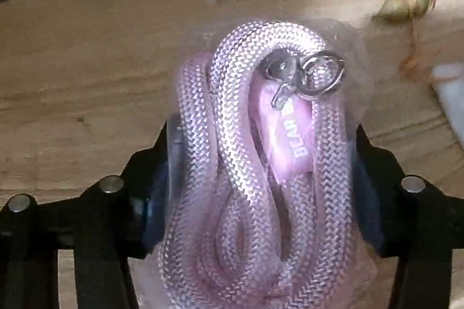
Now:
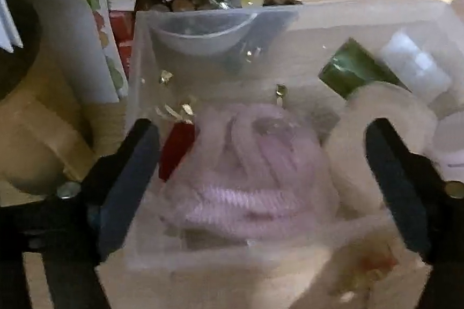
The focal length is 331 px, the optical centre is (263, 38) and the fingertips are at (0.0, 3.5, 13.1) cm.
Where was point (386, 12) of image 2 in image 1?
out of view
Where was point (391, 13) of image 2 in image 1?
out of view
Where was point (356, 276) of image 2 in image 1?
[396, 10]
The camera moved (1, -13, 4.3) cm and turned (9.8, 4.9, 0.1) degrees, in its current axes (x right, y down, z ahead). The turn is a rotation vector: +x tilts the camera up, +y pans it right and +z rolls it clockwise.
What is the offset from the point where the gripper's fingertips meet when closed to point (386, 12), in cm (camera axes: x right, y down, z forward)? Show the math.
In image 1: out of view, so can't triangulate
Estimated depth: about 25.4 cm
Right of the camera: about 10.0 cm
Down from the camera: about -2.2 cm
From the fingertips = (right, down, depth) - fingertips = (10.0, -2.2, 25.4) - (0.0, 3.5, 13.1) = (10.0, -5.7, 12.3) cm
Is that point where the fingertips would close? no
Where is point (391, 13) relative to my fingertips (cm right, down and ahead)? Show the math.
In image 1: out of view, so can't triangulate
Estimated depth: about 25.8 cm
Right of the camera: about 10.6 cm
Down from the camera: about -2.1 cm
From the fingertips = (right, down, depth) - fingertips = (10.6, -2.1, 25.8) - (0.0, 3.5, 13.1) = (10.6, -5.6, 12.7) cm
Is that point where the fingertips would close? no
